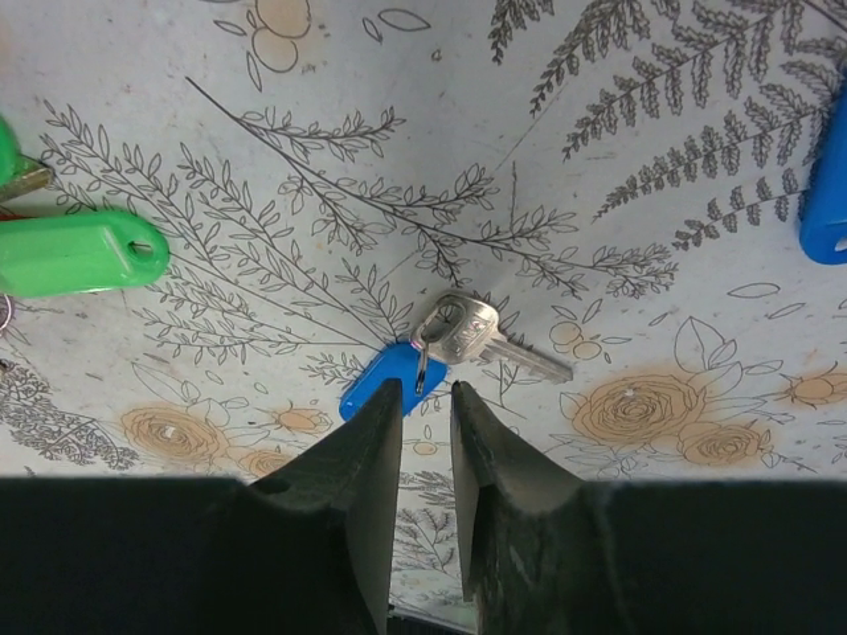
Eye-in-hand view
Query: Approaching the green key tag located at [101, 250] to sweep it apart from the blue tag located at [399, 360]: come at it from the right or left, in camera terms?
Result: right
Query: Judging by the camera image, is 'the gripper is not to the right of the green key tag located at [101, 250]' true or false?
Result: false
